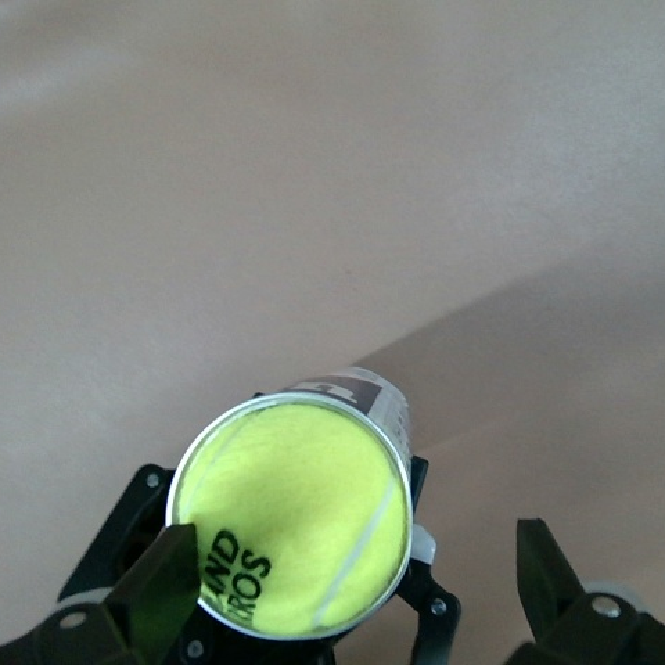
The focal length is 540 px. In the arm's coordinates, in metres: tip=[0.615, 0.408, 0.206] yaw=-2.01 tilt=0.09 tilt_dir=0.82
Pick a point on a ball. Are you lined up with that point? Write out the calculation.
Ball: at (297, 527)
Where the gripper would land: (360, 529)
Error right in the picture ≈ -0.015 m
Error up in the picture ≈ 0.008 m
Picture right, in the arm's axes = (cos(yaw), sin(yaw)) = (cos(-2.01), sin(-2.01)) = (-0.425, -0.905)
Picture up, in the arm's axes = (-sin(yaw), cos(yaw)) = (0.905, -0.425)
Move = error right * picture right + error up * picture up = -0.015 * (-0.425, -0.905) + 0.008 * (0.905, -0.425) = (0.014, 0.010) m
Target = tip + move = (0.615, 0.408) + (0.014, 0.010) = (0.629, 0.418) m
Length of the move = sqrt(0.014^2 + 0.010^2) = 0.017 m
Lined up (within 0.02 m)? 0.017 < 0.02, so yes
